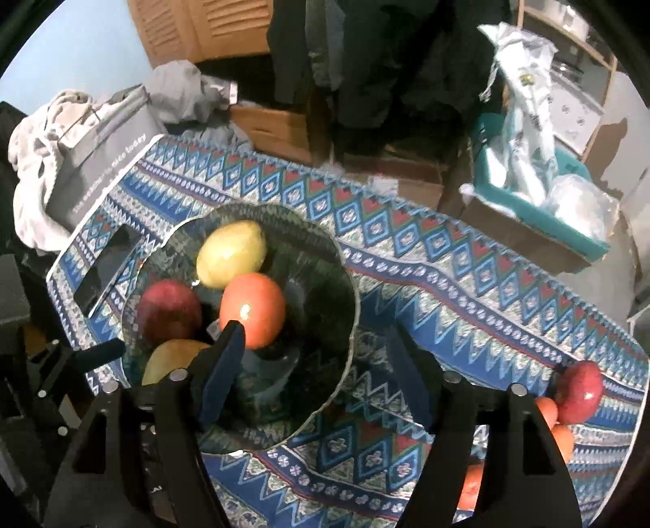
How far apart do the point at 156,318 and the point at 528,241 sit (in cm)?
56.6

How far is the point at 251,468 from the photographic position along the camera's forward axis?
0.162 meters

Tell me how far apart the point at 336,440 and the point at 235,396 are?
0.336ft

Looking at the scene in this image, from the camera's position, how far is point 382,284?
0.232 m

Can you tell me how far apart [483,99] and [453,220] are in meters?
0.254

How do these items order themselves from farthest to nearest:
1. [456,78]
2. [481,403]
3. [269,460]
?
[456,78] → [269,460] → [481,403]

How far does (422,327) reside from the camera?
195 mm

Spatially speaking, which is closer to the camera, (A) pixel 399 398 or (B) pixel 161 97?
(A) pixel 399 398

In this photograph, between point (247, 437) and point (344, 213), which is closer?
point (247, 437)

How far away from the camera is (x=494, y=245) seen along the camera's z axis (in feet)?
0.729

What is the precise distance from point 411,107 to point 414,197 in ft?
0.749

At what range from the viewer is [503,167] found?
35.6cm

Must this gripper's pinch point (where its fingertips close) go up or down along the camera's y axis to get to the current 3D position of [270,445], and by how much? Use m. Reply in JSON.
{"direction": "down", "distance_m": 0.089}

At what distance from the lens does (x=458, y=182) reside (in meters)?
0.443

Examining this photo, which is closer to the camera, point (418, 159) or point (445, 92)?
point (445, 92)

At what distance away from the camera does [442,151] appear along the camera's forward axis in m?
0.585

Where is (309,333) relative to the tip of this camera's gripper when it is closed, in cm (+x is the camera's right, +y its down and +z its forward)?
(-0.6, 2.8, 9.3)

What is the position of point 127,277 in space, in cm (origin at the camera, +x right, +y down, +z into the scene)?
(-26.7, 2.1, 28.5)

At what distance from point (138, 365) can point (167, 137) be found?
0.427 meters

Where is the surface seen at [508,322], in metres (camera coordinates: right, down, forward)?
(0.202, 0.063, 0.199)

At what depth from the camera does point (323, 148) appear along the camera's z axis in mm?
777

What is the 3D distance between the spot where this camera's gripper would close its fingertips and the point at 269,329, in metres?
0.072

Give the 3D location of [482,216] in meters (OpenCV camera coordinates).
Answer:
(0.295, -0.081, 0.364)

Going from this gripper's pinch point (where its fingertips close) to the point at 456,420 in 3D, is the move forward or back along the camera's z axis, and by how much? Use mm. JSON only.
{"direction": "back", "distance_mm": 77}

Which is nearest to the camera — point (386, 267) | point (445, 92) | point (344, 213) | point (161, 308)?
point (161, 308)

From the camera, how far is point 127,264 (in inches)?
11.57

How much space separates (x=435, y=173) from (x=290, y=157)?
47.4 centimetres
